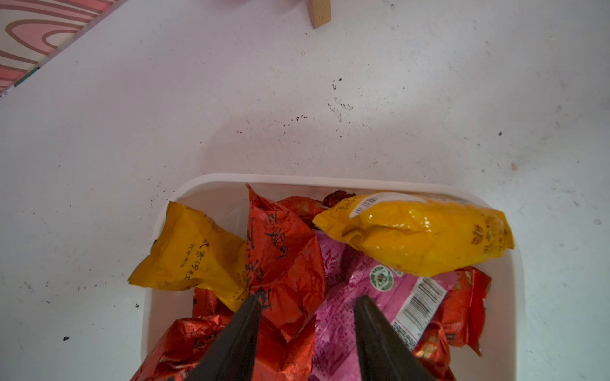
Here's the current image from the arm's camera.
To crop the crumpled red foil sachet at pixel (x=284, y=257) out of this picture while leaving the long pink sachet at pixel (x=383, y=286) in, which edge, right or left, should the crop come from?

Left

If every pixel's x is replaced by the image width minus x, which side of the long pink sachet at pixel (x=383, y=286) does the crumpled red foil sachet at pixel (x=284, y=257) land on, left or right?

Right

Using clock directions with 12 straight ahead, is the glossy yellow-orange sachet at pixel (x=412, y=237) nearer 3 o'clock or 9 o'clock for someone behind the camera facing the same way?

3 o'clock

